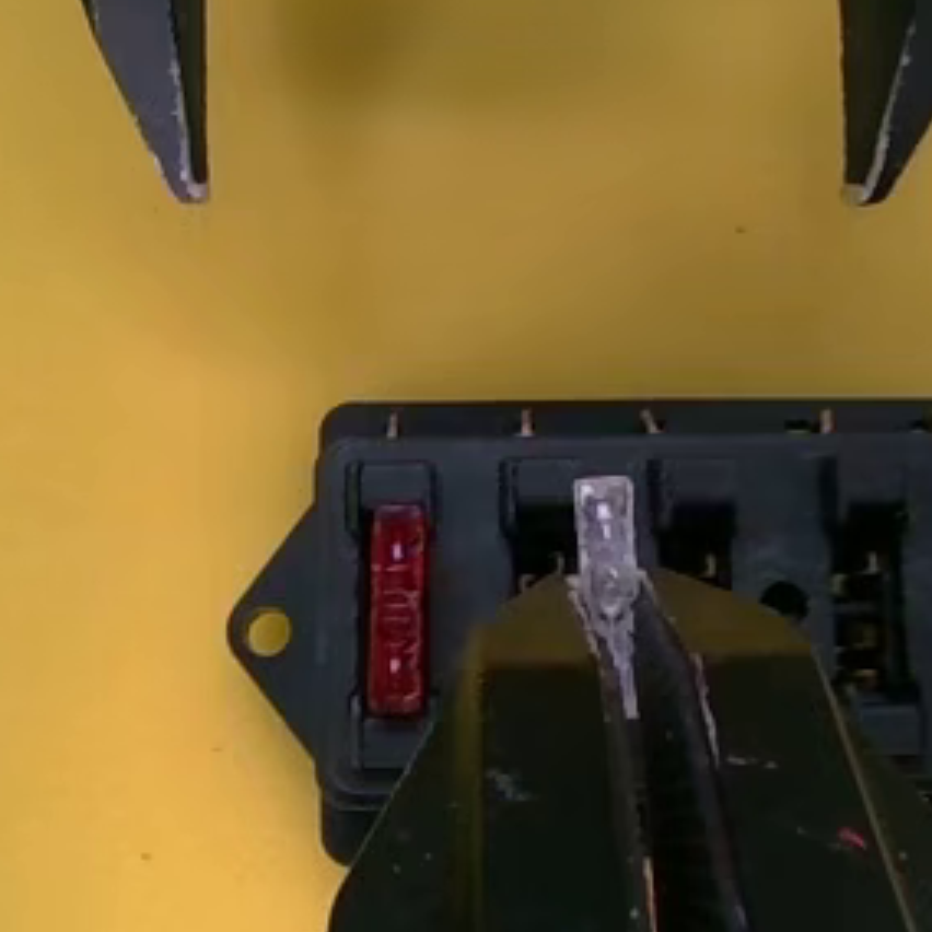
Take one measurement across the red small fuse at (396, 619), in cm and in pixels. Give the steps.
Real size ≈ 2.1 cm
Endpoints: (394, 717), (399, 507)
Size in the image = √((399 − 394)² + (717 − 507)²) = 210 px
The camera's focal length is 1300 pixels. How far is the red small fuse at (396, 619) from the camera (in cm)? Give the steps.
Distance from the camera = focal length × real size / size in the image = 1300 × 2.1 / 210 = 13.0 cm
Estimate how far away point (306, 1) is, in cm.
16.9
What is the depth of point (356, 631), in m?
0.130
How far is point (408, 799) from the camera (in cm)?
7.1
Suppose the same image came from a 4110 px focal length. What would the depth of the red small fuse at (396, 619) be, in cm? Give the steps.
Distance from the camera = focal length × real size / size in the image = 4110 × 2.1 / 210 = 41.1 cm
